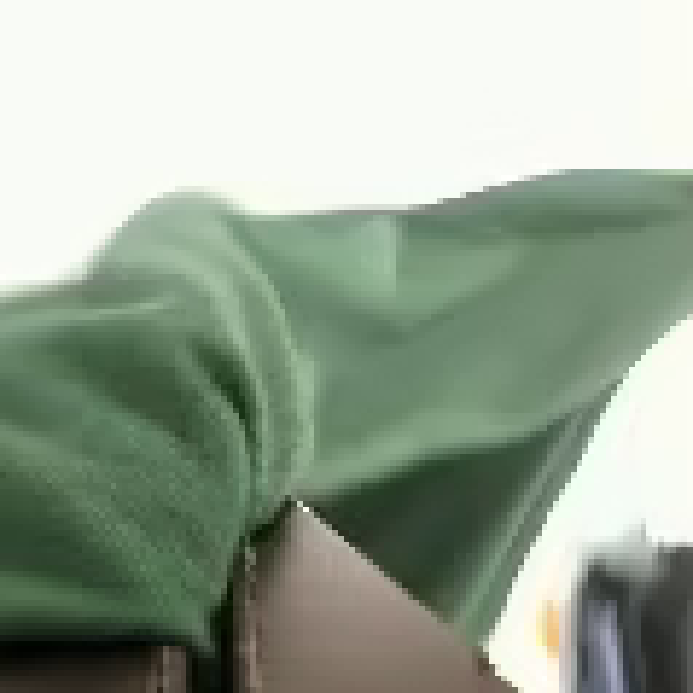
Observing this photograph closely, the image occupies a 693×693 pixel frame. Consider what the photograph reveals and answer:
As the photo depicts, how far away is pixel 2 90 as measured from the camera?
47.0 centimetres

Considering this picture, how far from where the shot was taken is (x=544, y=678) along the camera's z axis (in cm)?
78.8

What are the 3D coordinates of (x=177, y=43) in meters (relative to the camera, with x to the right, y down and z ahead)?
(-0.068, -0.123, 0.563)

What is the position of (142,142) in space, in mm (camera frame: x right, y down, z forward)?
(-78, -79, 534)

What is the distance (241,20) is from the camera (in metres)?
0.604

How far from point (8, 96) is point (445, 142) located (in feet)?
1.044

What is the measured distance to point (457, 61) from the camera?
2.496ft

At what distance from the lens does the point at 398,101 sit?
0.701 m

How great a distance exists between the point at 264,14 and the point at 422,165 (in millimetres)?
136

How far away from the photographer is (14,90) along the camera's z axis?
18.73 inches

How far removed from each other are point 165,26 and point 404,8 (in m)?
0.205

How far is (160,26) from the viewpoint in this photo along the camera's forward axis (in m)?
0.555

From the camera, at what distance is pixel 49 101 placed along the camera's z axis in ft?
1.611

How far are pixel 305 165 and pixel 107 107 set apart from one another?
127 mm

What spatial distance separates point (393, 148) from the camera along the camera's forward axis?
68.7cm

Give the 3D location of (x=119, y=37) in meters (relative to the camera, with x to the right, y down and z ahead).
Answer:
(-0.087, -0.119, 0.531)
